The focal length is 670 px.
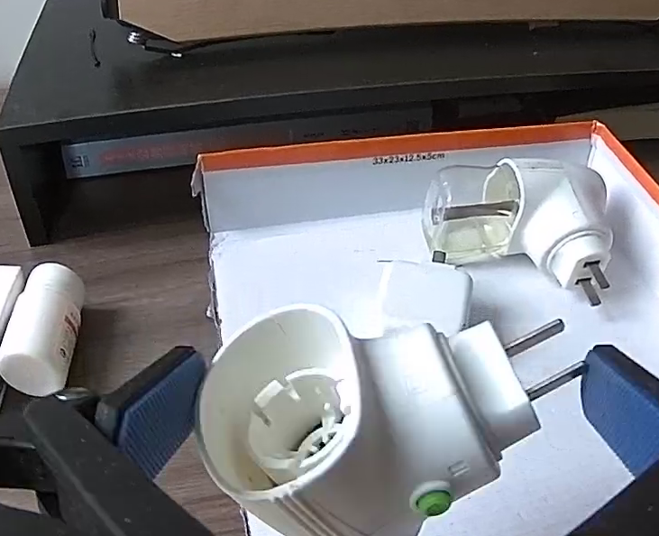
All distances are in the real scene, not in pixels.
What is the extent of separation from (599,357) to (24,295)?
0.25 m

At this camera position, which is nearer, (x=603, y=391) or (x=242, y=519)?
(x=603, y=391)

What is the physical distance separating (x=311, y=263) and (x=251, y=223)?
4.1cm

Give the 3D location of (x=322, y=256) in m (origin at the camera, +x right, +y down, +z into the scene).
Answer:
(-0.004, -0.006, 0.346)

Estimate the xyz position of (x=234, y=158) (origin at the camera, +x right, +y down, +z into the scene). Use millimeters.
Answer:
(-48, -54, 331)

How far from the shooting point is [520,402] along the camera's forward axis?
0.13 m

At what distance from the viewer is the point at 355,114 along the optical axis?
401 millimetres

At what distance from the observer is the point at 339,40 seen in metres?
0.37

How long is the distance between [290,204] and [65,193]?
14.4 centimetres

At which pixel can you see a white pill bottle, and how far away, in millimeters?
(38, 328), 271 millimeters

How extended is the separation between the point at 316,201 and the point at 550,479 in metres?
0.18

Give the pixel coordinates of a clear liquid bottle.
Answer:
[506,214]

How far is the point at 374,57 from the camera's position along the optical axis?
35.7 centimetres

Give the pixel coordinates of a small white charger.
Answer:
(426, 296)

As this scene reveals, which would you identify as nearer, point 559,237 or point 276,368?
point 276,368

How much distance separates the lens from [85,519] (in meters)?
0.08

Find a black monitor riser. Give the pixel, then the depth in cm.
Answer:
(379, 74), 34.4 cm

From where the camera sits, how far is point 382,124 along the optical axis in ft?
1.34

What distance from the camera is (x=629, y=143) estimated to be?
17.04 inches

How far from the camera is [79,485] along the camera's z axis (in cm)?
7.8

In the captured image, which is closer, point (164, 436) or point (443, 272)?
point (164, 436)
